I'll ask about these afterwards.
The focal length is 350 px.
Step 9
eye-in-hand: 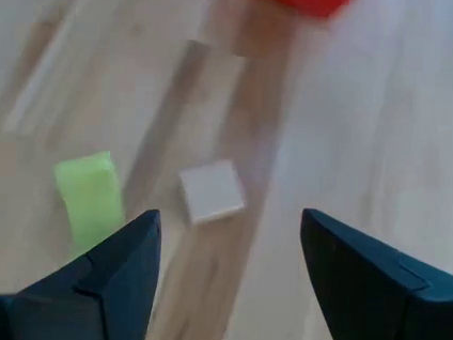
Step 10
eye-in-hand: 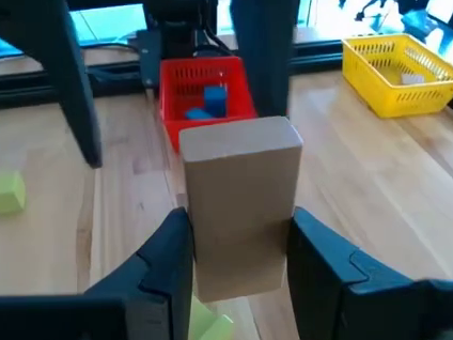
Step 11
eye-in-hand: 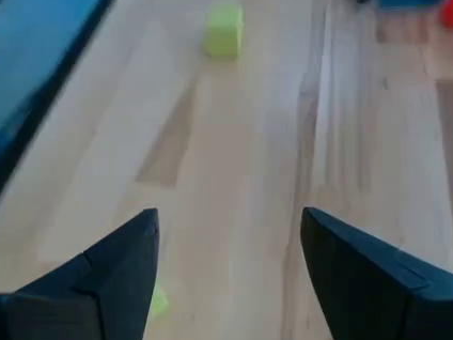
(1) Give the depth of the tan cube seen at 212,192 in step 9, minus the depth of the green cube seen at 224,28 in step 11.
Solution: -4.0 in.
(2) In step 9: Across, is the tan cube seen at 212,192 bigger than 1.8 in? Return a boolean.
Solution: False
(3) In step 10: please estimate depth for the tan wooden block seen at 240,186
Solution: 3.5 in.
